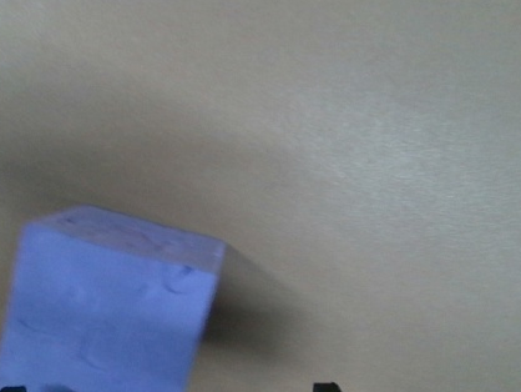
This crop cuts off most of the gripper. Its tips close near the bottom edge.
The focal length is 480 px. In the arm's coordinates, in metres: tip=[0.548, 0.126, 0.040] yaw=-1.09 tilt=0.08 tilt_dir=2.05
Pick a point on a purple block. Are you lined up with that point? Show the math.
Purple block: at (107, 325)
Spot straight below the gripper: (172, 390)
Gap right in the picture: about -0.019 m
Gap up in the picture: about 0.027 m
Picture right, in the arm's axes = (cos(yaw), sin(yaw)) = (cos(-1.09), sin(-1.09)) = (0.462, -0.887)
Picture up, in the arm's axes = (-sin(yaw), cos(yaw)) = (0.887, 0.462)
Move = gap right * picture right + gap up * picture up = -0.019 * (0.462, -0.887) + 0.027 * (0.887, 0.462) = (0.015, 0.029) m
New position = tip + move = (0.548, 0.126) + (0.015, 0.029) = (0.563, 0.155) m
Length of the move = sqrt(0.015^2 + 0.029^2) = 0.033 m
Lined up (within 0.02 m)? 0.033 >= 0.02, so no
